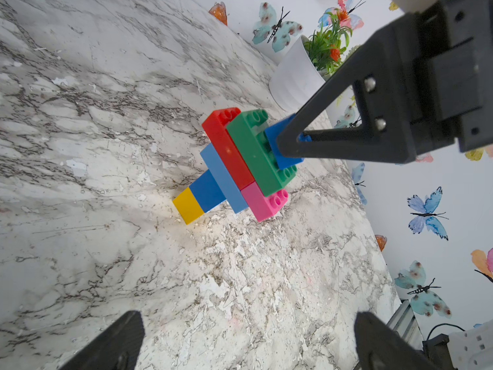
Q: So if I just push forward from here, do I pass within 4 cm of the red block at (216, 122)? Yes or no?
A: No.
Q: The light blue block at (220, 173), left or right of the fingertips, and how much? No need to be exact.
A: 2 cm left.
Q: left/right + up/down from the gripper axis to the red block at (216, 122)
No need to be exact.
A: 2 cm left, 6 cm up.
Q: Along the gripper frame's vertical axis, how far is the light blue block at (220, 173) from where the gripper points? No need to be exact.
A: 2 cm up.
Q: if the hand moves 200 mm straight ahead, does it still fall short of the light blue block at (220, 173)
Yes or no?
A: No.
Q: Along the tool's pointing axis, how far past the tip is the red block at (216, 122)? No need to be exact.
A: Around 11 cm.
